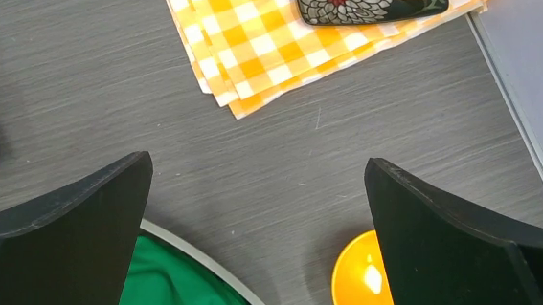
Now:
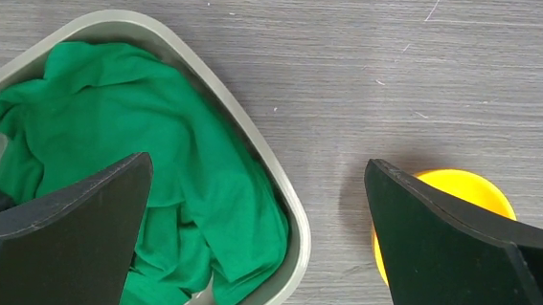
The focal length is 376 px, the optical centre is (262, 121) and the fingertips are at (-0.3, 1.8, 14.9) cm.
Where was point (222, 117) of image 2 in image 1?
[186, 259]
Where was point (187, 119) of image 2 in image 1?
[162, 269]
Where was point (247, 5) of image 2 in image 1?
[187, 164]
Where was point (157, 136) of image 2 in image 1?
[144, 290]
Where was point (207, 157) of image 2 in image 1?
[184, 292]
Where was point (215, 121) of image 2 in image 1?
[183, 264]
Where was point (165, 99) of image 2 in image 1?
[141, 262]
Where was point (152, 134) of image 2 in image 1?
[140, 290]
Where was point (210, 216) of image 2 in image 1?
out of view
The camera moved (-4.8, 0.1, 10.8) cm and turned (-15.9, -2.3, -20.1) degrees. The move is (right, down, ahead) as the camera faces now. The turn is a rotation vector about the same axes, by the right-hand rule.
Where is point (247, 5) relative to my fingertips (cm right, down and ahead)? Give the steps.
In image 1: (187, 164)
Lens distortion: small
Without the rotation = (187, 164) rotated by (15.9, 2.3, 20.1) degrees = (209, 35)
Shift in x = 209 - 247 = -38 px
Pixels from centre = 209 - 262 = -53 px
Depth = (focal length * move right - pixels from centre * move ahead) / shift = (376 * (-4.8) - (-53) * 10.8) / (-38) = (-1804.8 - (-572.4)) / (-38) = -1232.4 / (-38) = 32.4 cm
Right of the camera = (x - centre x) * depth / focal length = (247 - 262) * 32.4 / 376 = -1.3 cm
Down from the camera = (y - centre y) * depth / focal length = (5 - 121) * 32.4 / 376 = -10.0 cm
From the fingertips = (right, down, depth) - fingertips = (-1.3, -10.0, 32.4) - (-0.3, 1.8, 14.9) = (-1.0, -11.8, 17.5) cm
Would closing now pinch that exact spot? no
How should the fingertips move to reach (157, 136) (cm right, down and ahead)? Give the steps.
In image 1: (144, 290)
Lens distortion: small, but the point shifts too little to triangulate reliably
Depth by eye: about 29.0 cm
Right of the camera = (x - centre x) * depth / focal length = (157 - 262) * 29.0 / 376 = -8.1 cm
Down from the camera = (y - centre y) * depth / focal length = (136 - 121) * 29.0 / 376 = 1.2 cm
From the fingertips = (right, down, depth) - fingertips = (-8.1, 1.2, 29.0) - (-0.3, 1.8, 14.9) = (-7.8, -0.6, 14.1) cm
Would closing now pinch that exact spot? no
